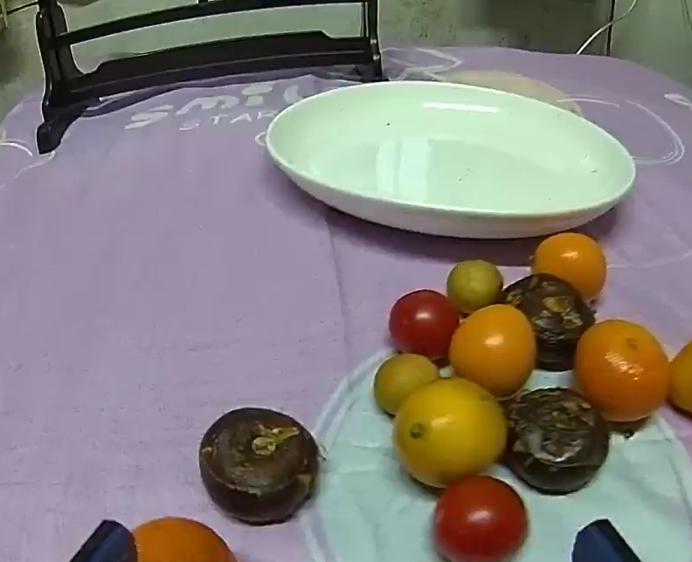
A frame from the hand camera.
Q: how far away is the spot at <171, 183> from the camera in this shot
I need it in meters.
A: That's 0.366 meters.
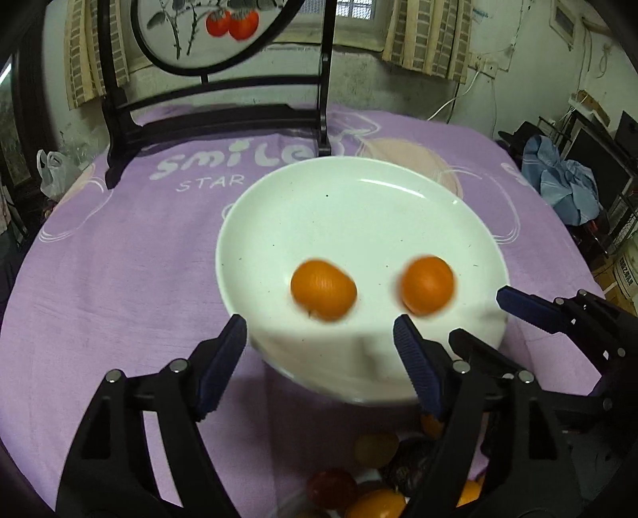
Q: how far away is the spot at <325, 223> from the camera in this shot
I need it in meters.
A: That's 0.237 meters.
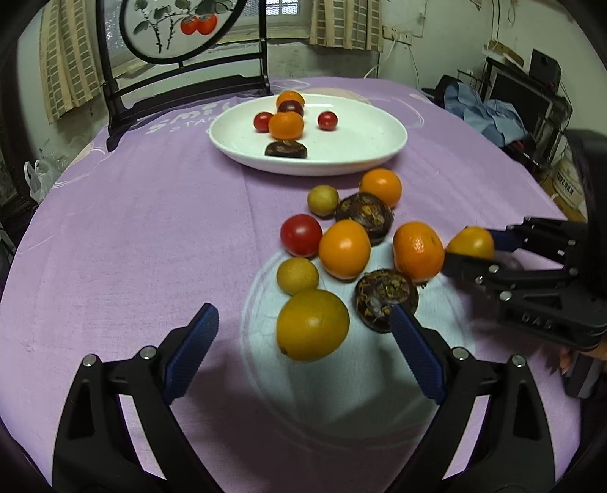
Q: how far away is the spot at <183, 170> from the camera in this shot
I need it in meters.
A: That's 0.239 meters.
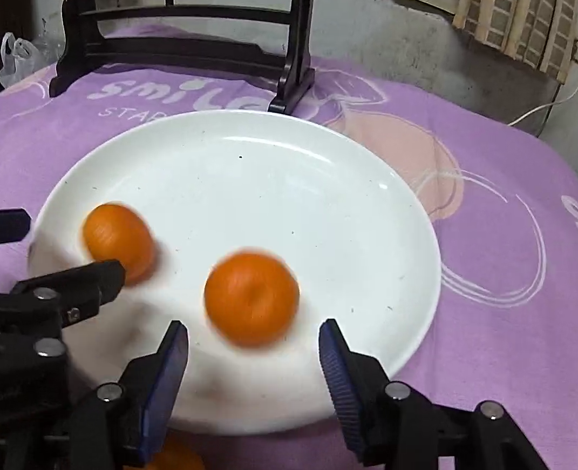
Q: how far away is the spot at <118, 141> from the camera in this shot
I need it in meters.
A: That's 0.232 meters.
